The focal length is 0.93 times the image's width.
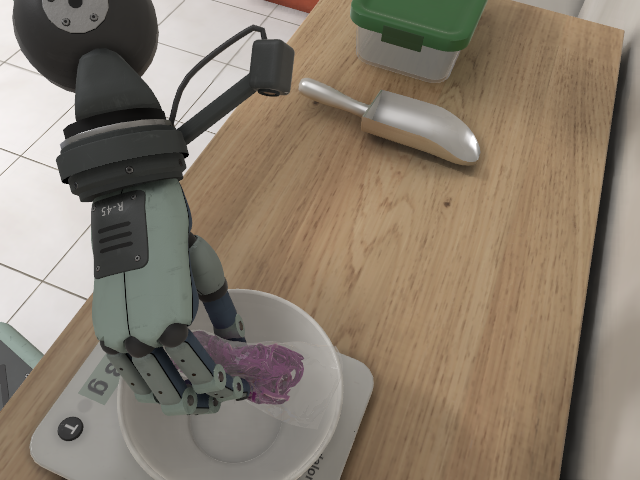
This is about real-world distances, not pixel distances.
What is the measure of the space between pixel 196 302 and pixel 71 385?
0.23 meters

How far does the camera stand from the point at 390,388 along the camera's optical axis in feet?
1.63

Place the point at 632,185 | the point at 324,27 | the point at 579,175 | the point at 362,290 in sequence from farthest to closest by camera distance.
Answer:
1. the point at 324,27
2. the point at 579,175
3. the point at 632,185
4. the point at 362,290

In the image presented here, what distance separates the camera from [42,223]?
1449 mm

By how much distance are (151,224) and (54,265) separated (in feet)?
3.97

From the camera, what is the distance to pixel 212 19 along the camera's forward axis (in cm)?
202.2

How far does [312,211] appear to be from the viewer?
60.9 cm

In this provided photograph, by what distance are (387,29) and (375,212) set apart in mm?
237

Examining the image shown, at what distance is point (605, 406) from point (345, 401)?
20.0 centimetres

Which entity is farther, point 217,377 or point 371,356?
point 371,356

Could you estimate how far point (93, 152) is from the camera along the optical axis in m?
0.28

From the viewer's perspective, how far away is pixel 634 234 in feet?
1.76

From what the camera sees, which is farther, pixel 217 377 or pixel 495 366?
pixel 495 366

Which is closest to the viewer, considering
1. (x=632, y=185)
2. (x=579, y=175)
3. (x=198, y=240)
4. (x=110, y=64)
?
(x=110, y=64)

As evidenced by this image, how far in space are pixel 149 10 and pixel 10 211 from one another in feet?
4.40

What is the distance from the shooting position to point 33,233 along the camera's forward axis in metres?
1.43

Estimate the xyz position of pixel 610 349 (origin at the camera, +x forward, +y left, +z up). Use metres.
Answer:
(0.493, -0.240, -0.090)

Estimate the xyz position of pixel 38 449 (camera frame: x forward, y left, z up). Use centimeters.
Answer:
(43.1, 20.3, -15.1)

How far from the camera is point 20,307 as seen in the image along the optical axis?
51.41 inches

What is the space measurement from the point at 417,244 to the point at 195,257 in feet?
1.08

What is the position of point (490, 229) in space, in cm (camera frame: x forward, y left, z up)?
(61.0, -17.4, 1.1)

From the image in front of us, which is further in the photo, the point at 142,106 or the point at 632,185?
the point at 632,185

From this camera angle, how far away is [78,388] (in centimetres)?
46.1
